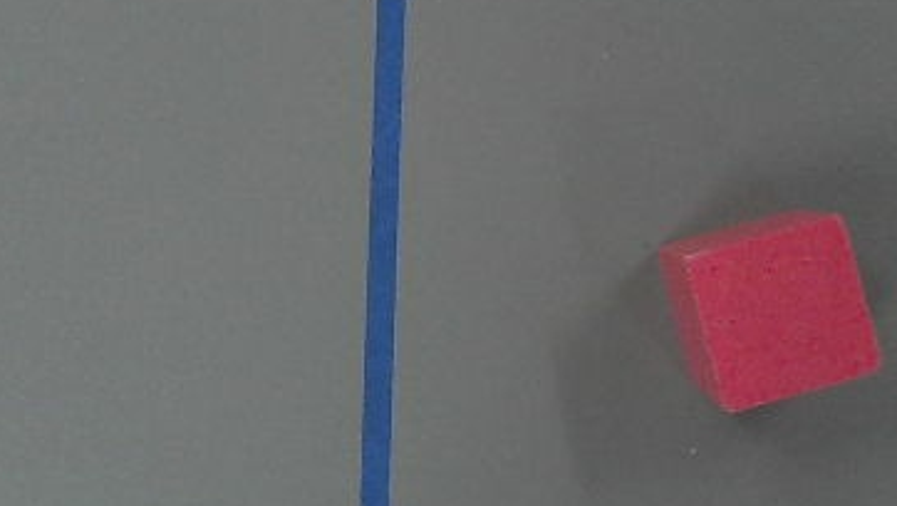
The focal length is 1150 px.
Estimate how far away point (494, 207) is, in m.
0.40
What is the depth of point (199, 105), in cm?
40.3
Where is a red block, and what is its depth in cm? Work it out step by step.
Location: (766, 293)
Edges: (748, 225), (793, 395)
Span in pixels = sqrt((793 - 748)**2 + (395 - 225)**2) = 176 px
Real span ~ 5.3 cm
Depth = focal length * real span / span in pixels = 1150 * 5.3 / 176 = 34.6 cm
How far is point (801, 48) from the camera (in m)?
0.41
